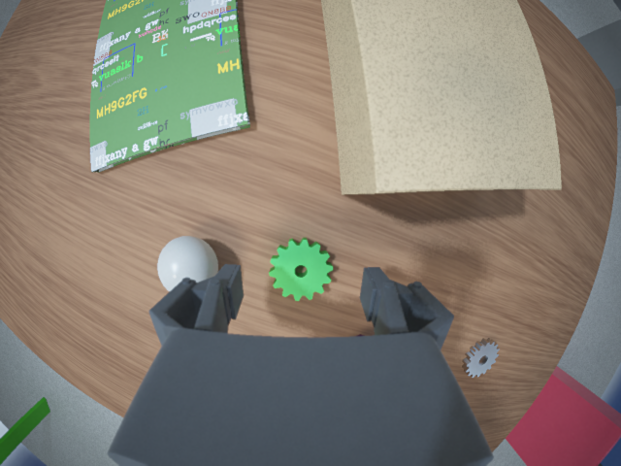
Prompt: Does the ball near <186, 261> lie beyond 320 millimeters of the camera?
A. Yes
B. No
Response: B

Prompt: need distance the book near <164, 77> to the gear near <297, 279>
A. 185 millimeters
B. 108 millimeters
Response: A

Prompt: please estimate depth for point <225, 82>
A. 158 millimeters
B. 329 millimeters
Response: A

